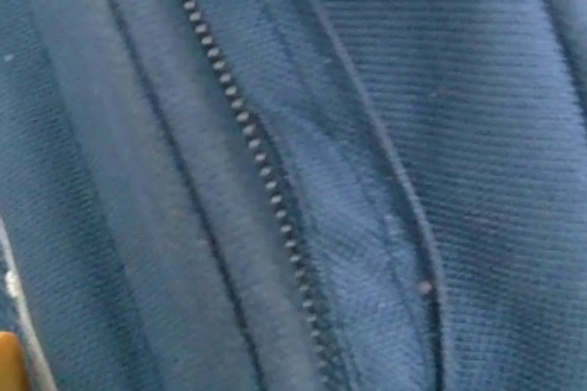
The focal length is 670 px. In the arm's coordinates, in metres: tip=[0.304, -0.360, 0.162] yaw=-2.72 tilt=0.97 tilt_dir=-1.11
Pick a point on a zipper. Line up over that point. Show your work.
Zipper: at (313, 305)
Going straight down, the gripper lands at: (358, 361)
Offset right in the picture ~ -0.005 m
Offset up in the picture ~ 0.004 m
Picture right, in the arm's axes = (cos(yaw), sin(yaw)) = (cos(-2.72), sin(-2.72)) = (-0.912, -0.409)
Picture up, in the arm's axes = (-sin(yaw), cos(yaw)) = (0.409, -0.912)
Move = offset right * picture right + offset up * picture up = -0.005 * (-0.912, -0.409) + 0.004 * (0.409, -0.912) = (0.006, -0.002) m
New position = tip + move = (0.304, -0.360) + (0.006, -0.002) = (0.310, -0.362) m
Length of the move = sqrt(0.006**2 + (-0.002)**2) = 0.006 m
Lined up to begin with (within 0.02 m)? 0.006 < 0.02, so yes
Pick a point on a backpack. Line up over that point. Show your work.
Backpack: at (217, 90)
Going straight down, the gripper lands at: (358, 361)
Offset right in the picture ~ -0.016 m
Offset up in the picture ~ 0.028 m
Picture right, in the arm's axes = (cos(yaw), sin(yaw)) = (cos(-2.72), sin(-2.72)) = (-0.912, -0.409)
Picture up, in the arm's axes = (-sin(yaw), cos(yaw)) = (0.409, -0.912)
Move = offset right * picture right + offset up * picture up = -0.016 * (-0.912, -0.409) + 0.028 * (0.409, -0.912) = (0.026, -0.019) m
New position = tip + move = (0.304, -0.360) + (0.026, -0.019) = (0.330, -0.379) m
Length of the move = sqrt(0.026**2 + (-0.019)**2) = 0.032 m
Lined up to begin with (within 0.02 m)? 0.032 >= 0.02, so no
